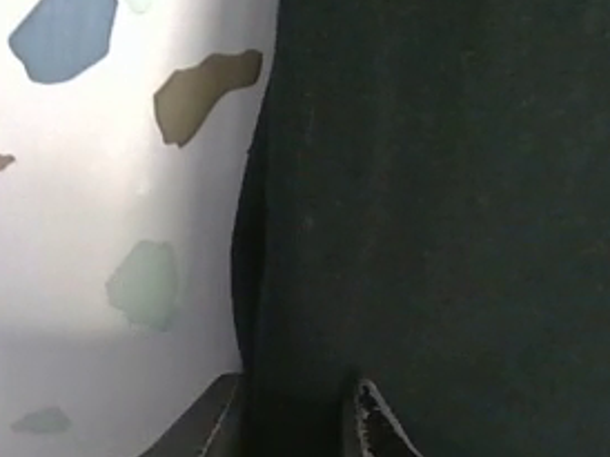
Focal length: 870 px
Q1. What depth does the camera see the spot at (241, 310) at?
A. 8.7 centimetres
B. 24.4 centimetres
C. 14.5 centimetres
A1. C.

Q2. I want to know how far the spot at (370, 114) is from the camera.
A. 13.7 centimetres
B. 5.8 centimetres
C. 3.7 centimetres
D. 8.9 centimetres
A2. A.

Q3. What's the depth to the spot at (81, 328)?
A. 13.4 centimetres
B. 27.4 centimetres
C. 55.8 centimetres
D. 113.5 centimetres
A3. A.

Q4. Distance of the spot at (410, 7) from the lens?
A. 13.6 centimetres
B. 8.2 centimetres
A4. A.

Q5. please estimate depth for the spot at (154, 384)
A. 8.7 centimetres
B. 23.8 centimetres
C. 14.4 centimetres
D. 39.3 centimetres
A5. C.

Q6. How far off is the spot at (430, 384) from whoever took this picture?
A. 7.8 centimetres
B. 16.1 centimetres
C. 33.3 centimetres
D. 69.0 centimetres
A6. B.

